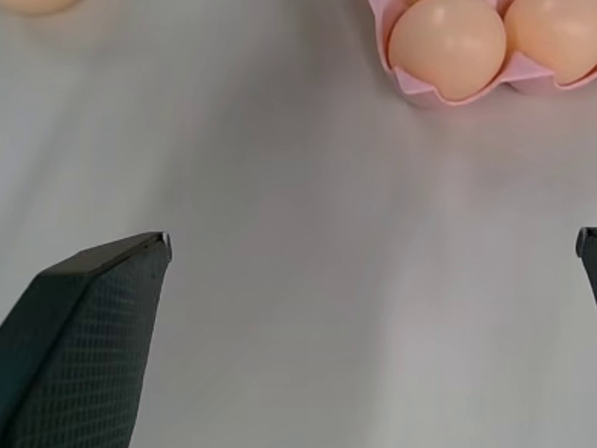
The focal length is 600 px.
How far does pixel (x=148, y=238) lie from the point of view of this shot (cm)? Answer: I'd say 10.0 cm.
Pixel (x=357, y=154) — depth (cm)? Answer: Depth: 23.3 cm.
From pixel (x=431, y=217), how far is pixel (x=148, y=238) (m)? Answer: It comes to 0.140 m.
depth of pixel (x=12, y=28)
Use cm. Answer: That's 26.5 cm.
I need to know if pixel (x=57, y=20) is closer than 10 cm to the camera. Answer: nope
